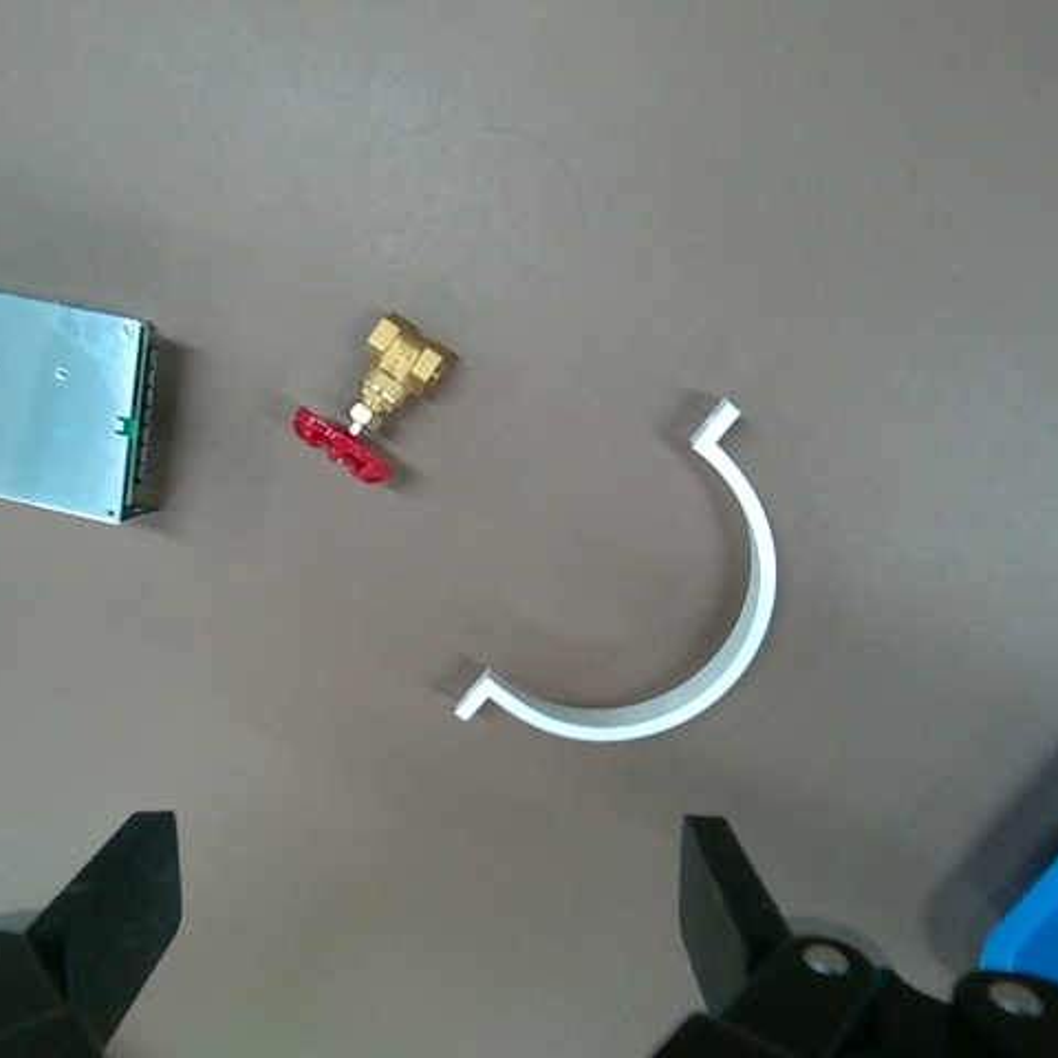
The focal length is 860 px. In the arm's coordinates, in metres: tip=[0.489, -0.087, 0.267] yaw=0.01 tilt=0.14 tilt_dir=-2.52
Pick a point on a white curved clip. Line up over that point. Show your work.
White curved clip: pixel (675, 706)
Going straight down, the gripper lands at: (525, 570)
Offset right in the picture ≈ 0.074 m
Offset up in the picture ≈ -0.064 m
Picture right, in the arm's axes = (cos(yaw), sin(yaw)) = (cos(0.01), sin(0.01)) = (1.000, 0.010)
Picture up, in the arm's axes = (-sin(yaw), cos(yaw)) = (-0.010, 1.000)
Move = offset right × picture right + offset up × picture up = 0.074 × (1.000, 0.010) + (-0.064) × (-0.010, 1.000) = (0.075, -0.063) m
Target = tip + move = (0.489, -0.087) + (0.075, -0.063) = (0.564, -0.150) m
Distance to move = √(0.075² + (-0.063)²) = 0.098 m
Lined up before moving (within 0.02 m)? 0.098 ≥ 0.02, so no
